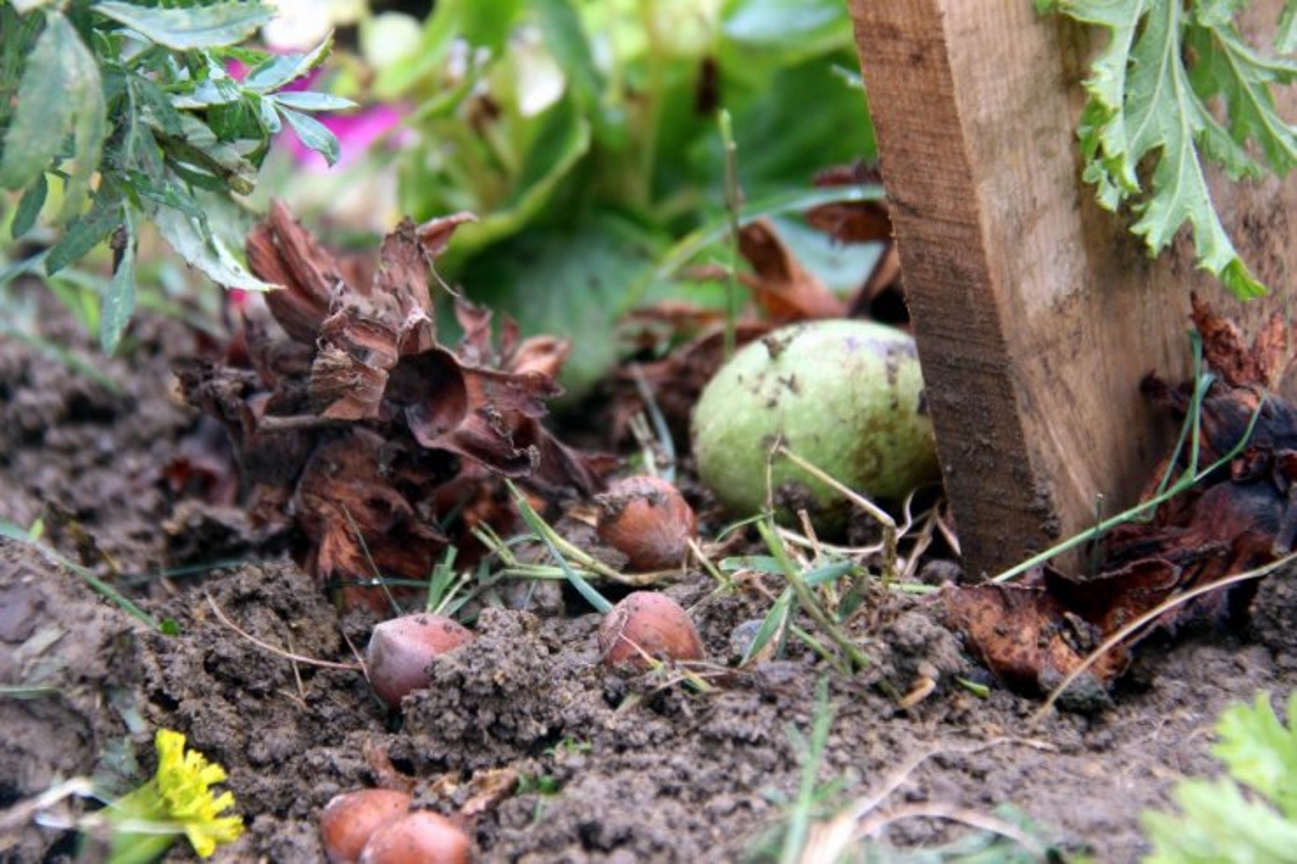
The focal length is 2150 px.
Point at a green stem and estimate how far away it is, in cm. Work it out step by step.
Location: (1134, 510)
Edges: (991, 580), (1264, 405)
Apparent span = √((1264 − 991)² + (580 − 405)²) = 324 px
True span ≈ 6.0 cm
Depth = focal length × true span / apparent span = 2150 × 6.0 / 324 = 39.8 cm
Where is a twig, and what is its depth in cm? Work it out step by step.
Location: (1145, 619)
Edges: (1029, 721), (1296, 552)
Apparent span = √((1296 − 1029)² + (721 − 552)²) = 316 px
True span ≈ 5.4 cm
Depth = focal length × true span / apparent span = 2150 × 5.4 / 316 = 36.7 cm
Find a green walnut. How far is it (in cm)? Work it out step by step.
Location: (817, 419)
Edges: (694, 444), (922, 398)
Apparent span = √((922 − 694)² + (444 − 398)²) = 233 px
True span ≈ 4.8 cm
Depth = focal length × true span / apparent span = 2150 × 4.8 / 233 = 44.3 cm
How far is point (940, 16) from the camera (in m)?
0.361
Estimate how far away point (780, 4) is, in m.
0.628
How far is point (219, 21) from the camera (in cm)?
34.2
